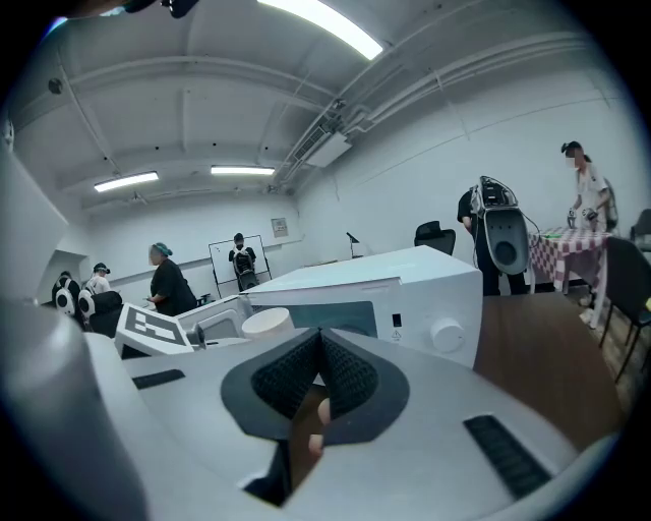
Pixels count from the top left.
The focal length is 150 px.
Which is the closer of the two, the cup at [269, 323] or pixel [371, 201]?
the cup at [269, 323]
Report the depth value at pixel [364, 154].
2.49 m
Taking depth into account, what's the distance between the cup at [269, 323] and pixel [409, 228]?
2.53 m
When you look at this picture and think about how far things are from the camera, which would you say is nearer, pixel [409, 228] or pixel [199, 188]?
pixel [409, 228]
